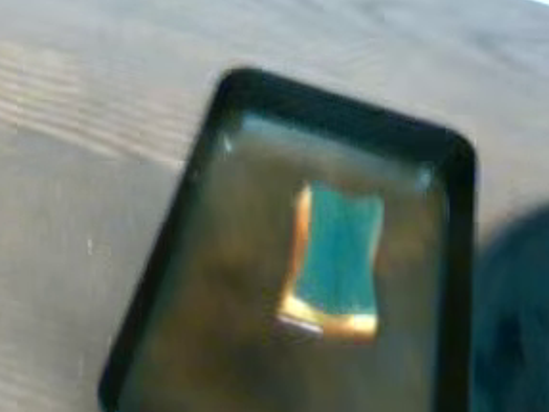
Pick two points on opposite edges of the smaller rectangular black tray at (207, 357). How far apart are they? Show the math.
Real size ~ 19.2 cm
Opposite edges: (155, 242), (469, 328)
Size in pixels = sqrt((469 - 155)**2 + (328 - 242)**2) = 326 px
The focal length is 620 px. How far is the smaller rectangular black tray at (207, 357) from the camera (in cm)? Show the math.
Distance from the camera = focal length * real size / size in pixels = 620 * 19.2 / 326 = 36.5 cm
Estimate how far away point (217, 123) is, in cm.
43.7
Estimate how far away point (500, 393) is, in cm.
37.4
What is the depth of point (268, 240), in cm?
40.3
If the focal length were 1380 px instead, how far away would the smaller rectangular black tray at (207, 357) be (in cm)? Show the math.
Distance from the camera = focal length * real size / size in pixels = 1380 * 19.2 / 326 = 81.3 cm
